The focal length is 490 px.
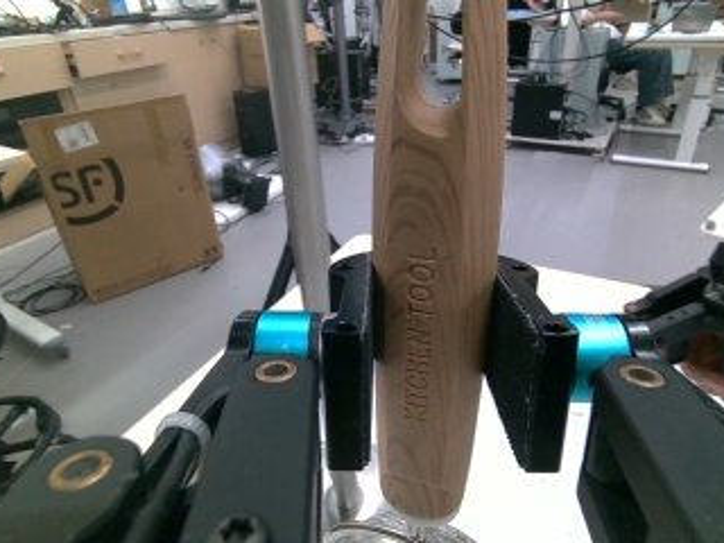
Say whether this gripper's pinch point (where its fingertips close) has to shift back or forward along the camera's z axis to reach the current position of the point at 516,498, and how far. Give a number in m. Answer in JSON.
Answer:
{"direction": "forward", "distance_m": 0.264}

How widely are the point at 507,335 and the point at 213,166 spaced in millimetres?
2567

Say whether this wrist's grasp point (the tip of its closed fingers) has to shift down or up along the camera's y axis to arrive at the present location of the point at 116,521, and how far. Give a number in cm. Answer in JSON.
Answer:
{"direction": "down", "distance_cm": 1.9}

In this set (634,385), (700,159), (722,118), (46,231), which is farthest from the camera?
(722,118)

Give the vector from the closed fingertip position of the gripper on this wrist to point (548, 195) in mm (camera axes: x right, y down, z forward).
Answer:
(952, -399, 2385)

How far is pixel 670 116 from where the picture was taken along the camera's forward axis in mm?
3483

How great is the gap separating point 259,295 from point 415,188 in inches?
70.66

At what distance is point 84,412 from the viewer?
1.365 metres

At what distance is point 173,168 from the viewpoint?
1823 mm

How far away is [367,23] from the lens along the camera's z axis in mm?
3764

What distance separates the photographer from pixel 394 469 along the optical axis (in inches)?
4.51

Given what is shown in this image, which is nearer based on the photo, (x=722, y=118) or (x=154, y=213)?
(x=154, y=213)

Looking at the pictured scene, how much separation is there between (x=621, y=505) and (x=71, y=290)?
2185mm

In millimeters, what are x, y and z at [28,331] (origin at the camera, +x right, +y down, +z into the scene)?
(-1059, 191, 1592)

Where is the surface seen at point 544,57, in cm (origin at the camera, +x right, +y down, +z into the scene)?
(119.3, -139.8, 315.0)

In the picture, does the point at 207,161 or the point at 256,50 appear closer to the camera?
the point at 207,161

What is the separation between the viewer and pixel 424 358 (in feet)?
0.314

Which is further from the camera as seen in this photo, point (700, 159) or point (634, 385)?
point (700, 159)

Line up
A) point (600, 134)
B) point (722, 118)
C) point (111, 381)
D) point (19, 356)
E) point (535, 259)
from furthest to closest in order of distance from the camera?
point (722, 118) → point (600, 134) → point (535, 259) → point (19, 356) → point (111, 381)

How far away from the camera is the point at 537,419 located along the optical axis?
77mm

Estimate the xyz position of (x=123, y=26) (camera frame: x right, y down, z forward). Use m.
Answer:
(-1.257, -1.297, 2.624)

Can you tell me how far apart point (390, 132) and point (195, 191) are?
1.955 m

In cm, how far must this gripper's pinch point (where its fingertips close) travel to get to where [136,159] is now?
184.8

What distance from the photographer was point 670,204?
2.336m

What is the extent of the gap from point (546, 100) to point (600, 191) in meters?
0.795

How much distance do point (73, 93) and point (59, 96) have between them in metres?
0.060

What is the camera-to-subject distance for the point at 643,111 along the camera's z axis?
3528mm
